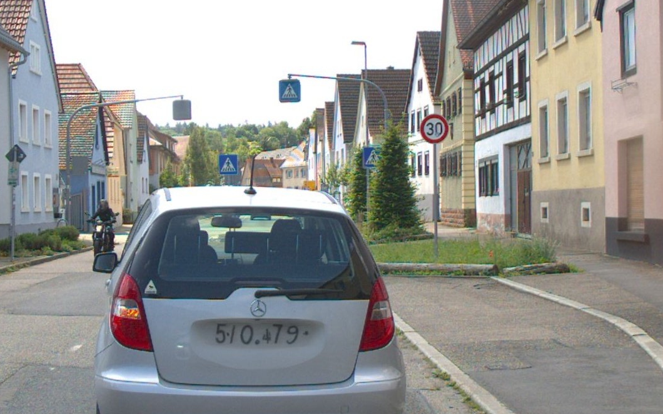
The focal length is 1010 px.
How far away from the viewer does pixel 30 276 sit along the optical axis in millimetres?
21225

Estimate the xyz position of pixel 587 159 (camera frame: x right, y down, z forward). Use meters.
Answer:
(6.17, -1.09, 24.93)

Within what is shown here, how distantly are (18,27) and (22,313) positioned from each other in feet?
83.7

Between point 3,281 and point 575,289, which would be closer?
point 575,289

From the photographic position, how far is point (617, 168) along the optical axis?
21939 mm

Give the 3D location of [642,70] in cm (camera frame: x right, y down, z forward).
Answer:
(604, -253, 2013)

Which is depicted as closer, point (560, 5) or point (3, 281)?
point (3, 281)

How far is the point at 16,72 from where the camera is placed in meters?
35.4

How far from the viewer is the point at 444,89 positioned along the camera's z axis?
51.4 meters

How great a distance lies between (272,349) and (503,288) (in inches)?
481

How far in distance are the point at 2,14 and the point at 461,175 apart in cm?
2032

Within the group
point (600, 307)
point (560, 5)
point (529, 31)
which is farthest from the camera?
point (529, 31)

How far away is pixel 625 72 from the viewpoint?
69.9ft

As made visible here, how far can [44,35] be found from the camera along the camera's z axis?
40.9 metres

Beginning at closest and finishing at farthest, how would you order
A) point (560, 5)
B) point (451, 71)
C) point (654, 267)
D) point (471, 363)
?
point (471, 363)
point (654, 267)
point (560, 5)
point (451, 71)

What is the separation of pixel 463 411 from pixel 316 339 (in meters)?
2.63

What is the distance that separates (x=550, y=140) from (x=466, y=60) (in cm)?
1656

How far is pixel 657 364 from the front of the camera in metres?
9.11

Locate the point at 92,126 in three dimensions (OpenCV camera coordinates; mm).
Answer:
(-12171, -3940, 50753)

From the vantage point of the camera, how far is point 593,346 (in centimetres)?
1044

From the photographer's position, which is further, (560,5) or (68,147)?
(68,147)

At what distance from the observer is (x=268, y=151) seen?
3903 cm

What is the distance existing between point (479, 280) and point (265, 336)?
13.4 metres
